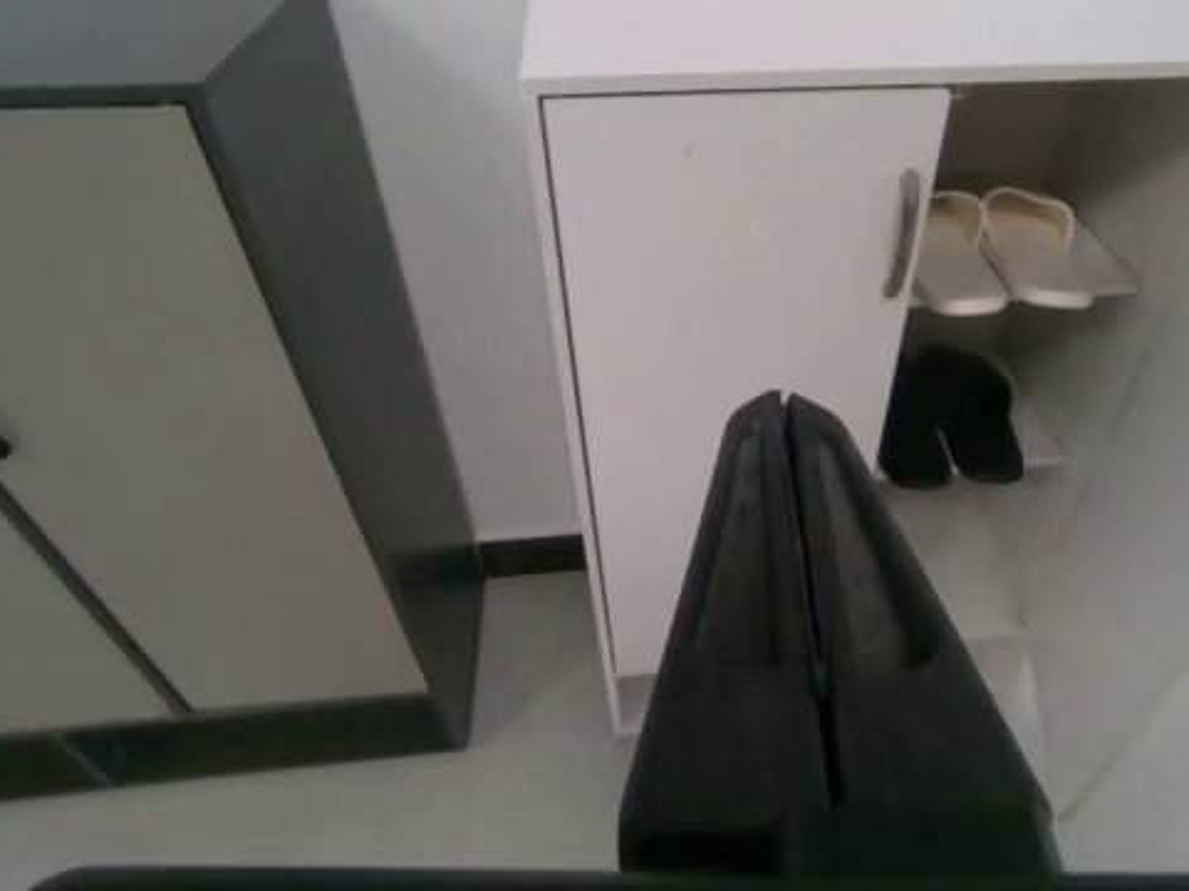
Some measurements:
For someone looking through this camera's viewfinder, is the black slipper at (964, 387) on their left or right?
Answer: right
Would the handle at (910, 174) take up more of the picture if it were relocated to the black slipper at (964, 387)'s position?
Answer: no
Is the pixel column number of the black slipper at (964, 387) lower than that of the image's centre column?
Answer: no
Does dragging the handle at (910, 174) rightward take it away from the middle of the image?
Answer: yes
